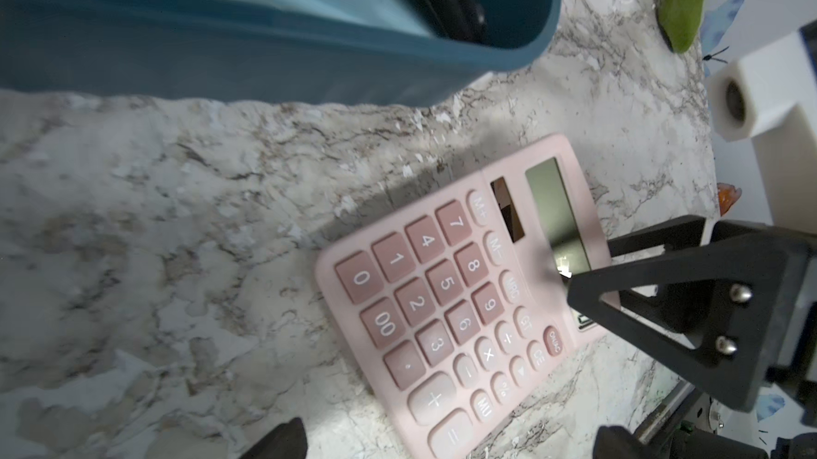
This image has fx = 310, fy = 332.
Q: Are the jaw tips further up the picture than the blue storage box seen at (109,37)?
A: No.
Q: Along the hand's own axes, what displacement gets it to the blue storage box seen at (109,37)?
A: Left 7.4 centimeters, then up 9.9 centimeters, then forward 2.0 centimeters.
